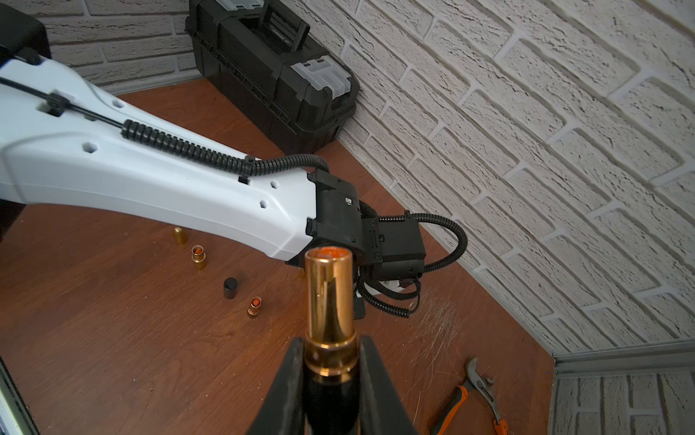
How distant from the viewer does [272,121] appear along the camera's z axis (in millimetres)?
575

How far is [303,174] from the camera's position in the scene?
0.212 metres

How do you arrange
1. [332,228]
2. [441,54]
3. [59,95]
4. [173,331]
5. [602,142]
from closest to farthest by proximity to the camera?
1. [59,95]
2. [332,228]
3. [173,331]
4. [602,142]
5. [441,54]

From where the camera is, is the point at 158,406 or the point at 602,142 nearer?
the point at 158,406

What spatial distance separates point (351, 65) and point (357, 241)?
560 millimetres

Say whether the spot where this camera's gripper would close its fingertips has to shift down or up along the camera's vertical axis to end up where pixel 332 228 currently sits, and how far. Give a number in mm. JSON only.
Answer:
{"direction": "up", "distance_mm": 39}

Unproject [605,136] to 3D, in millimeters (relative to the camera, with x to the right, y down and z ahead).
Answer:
(440, -116, 397)

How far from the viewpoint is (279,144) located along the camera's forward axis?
60.4 centimetres

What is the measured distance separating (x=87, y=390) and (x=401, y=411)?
441mm

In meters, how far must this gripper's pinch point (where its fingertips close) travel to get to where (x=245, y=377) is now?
0.355

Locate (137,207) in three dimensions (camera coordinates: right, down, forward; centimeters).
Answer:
(-12.1, -0.3, 15.0)

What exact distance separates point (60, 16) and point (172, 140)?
0.599 meters

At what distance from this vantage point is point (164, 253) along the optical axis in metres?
0.413

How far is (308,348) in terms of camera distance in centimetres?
8.0

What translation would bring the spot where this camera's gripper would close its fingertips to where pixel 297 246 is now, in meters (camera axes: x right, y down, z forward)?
(-0.031, -0.027, 0.096)

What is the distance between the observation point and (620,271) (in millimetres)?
464

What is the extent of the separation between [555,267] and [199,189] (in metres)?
0.694

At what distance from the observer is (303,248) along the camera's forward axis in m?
0.196

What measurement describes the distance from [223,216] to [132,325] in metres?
0.323

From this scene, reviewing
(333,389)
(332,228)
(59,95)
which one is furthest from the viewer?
(332,228)

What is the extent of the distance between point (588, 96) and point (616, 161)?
0.112m

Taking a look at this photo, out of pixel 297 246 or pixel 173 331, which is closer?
pixel 297 246

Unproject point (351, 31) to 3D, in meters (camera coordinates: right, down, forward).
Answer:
(0.038, -0.409, 0.589)

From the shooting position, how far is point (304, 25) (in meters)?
0.522

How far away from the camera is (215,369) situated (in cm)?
36.1

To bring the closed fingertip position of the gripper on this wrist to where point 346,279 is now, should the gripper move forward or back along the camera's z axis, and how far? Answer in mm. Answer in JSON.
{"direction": "back", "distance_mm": 19}
